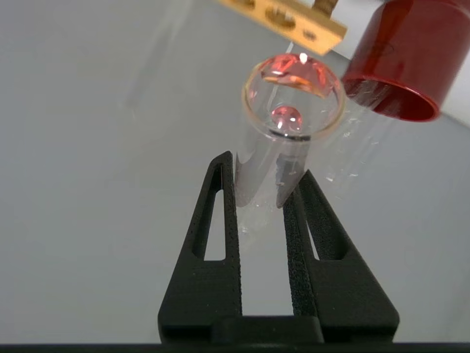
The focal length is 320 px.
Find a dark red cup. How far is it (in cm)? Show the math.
Location: (404, 64)
Edges: (367, 26), (459, 70)
Size in pixels = √((459 - 367)² + (70 - 26)²) = 102 px
True size ≈ 7.4 cm
Depth = focal length × true size / size in pixels = 320 × 7.4 / 102 = 23.2 cm
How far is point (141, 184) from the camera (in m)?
0.425
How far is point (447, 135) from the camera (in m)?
0.464
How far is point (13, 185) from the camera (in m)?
0.405
